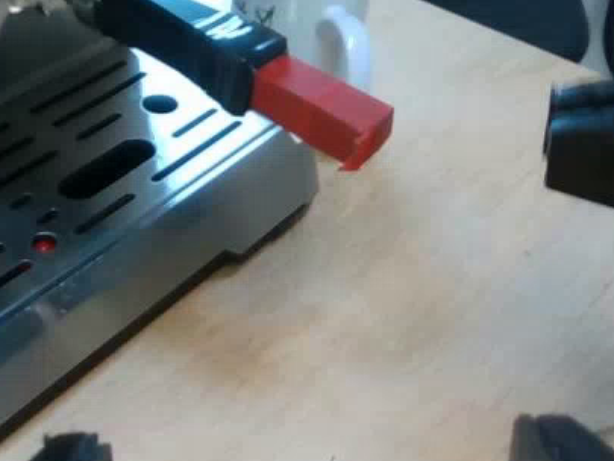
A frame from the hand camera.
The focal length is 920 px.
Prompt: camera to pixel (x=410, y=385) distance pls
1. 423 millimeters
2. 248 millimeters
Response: 1

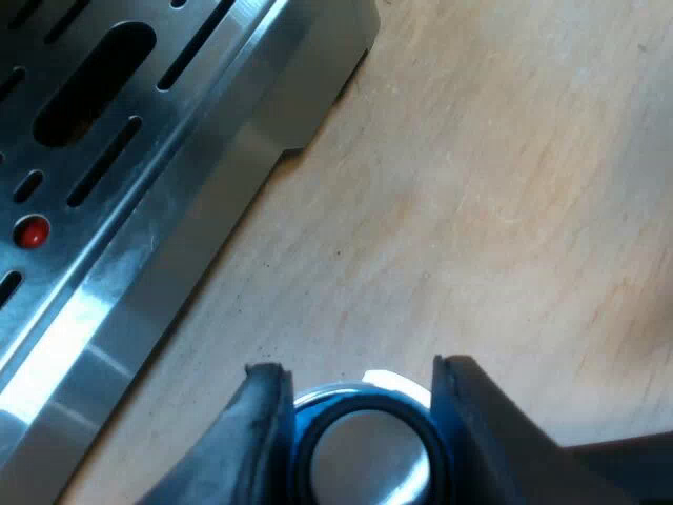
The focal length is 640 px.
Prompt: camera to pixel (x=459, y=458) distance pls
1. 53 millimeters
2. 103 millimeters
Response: 2

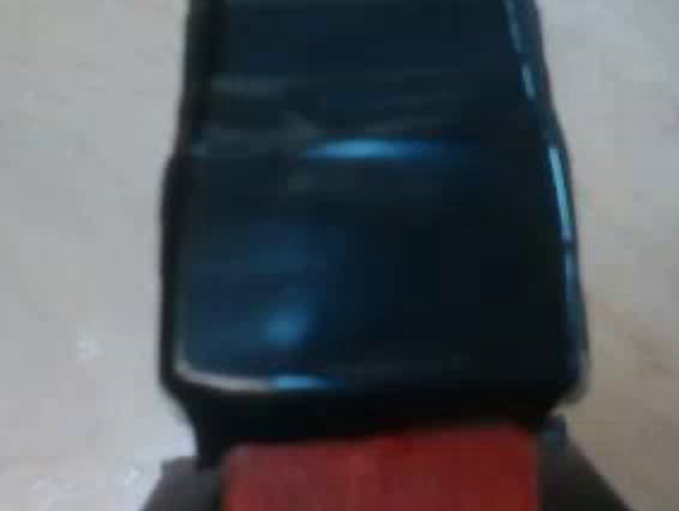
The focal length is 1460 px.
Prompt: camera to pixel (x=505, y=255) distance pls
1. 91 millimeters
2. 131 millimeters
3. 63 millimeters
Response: 1

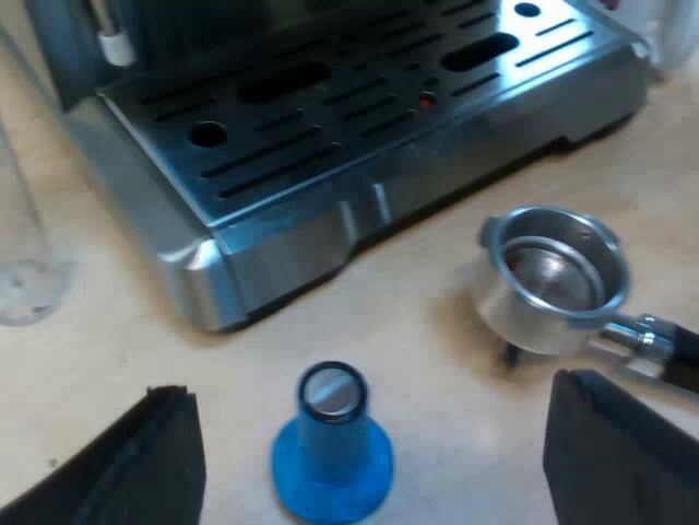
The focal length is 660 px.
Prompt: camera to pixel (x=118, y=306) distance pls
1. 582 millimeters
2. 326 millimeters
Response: 2

